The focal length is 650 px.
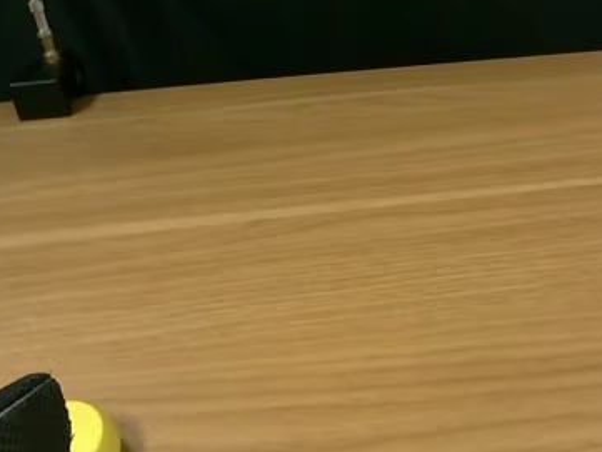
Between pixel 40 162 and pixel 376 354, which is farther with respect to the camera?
pixel 40 162

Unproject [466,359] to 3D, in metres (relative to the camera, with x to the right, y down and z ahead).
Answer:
(0.078, 0.063, 0.304)

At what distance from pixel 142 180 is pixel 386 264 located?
20.1 cm

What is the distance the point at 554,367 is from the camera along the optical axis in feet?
0.961

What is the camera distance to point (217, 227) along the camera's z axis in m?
0.419

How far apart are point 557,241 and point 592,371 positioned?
3.91 inches

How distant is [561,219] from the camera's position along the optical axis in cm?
38.3

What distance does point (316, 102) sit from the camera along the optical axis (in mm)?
557

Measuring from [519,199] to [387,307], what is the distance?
130 mm

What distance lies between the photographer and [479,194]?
41.6cm

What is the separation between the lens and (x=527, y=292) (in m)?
0.334

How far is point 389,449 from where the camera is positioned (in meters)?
0.271

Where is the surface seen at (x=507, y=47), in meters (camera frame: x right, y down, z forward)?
(0.236, -0.204, 0.707)

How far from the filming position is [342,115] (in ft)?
1.740

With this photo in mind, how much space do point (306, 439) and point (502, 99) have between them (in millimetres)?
357

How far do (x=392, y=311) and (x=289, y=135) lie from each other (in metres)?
0.216

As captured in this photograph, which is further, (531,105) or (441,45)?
(441,45)

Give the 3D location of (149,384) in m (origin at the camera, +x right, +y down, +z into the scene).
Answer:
(-0.070, 0.073, 0.318)

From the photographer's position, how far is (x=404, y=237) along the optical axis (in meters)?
0.388

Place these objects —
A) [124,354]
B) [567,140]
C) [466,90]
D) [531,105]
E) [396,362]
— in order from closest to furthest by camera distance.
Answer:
[396,362]
[124,354]
[567,140]
[531,105]
[466,90]

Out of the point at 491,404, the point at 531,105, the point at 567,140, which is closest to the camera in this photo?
the point at 491,404

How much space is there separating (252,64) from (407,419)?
1.727 ft

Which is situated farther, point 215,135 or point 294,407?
point 215,135
